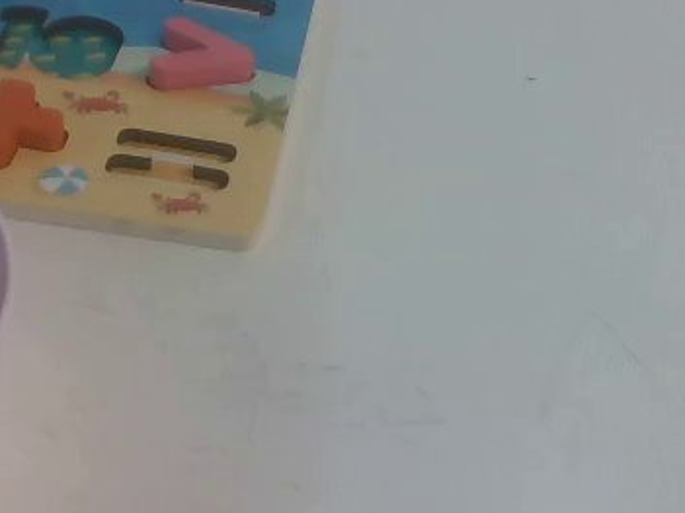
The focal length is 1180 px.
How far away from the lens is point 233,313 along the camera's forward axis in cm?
30.7

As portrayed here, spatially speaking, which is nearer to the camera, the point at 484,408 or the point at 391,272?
the point at 484,408

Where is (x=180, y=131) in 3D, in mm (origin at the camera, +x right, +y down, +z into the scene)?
(-49, -38, 358)

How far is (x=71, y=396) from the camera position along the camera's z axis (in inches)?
10.99

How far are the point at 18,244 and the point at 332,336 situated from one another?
0.09 meters

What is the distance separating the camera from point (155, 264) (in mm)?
319

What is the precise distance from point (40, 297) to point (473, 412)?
4.49 inches

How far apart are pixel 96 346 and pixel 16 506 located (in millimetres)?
51

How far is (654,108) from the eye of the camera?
412 mm

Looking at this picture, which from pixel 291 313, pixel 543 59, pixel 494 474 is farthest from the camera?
pixel 543 59

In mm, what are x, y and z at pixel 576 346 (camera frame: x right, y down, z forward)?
(63, 24, 314)

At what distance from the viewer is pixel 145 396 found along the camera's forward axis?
0.28m

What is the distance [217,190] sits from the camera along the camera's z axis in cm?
34.0

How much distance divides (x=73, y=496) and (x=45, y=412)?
26mm

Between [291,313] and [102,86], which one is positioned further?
[102,86]

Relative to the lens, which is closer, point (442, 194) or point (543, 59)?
point (442, 194)

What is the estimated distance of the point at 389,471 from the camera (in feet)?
0.90

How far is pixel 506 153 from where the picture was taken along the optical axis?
380 millimetres

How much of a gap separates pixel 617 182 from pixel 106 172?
159 millimetres

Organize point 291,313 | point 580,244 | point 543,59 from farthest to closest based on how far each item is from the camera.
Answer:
point 543,59 > point 580,244 > point 291,313

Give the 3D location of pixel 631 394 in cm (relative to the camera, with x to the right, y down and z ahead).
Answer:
(7.4, 3.6, 30.1)

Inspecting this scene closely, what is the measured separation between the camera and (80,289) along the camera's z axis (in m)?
0.31

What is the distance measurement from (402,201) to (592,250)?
0.06 m
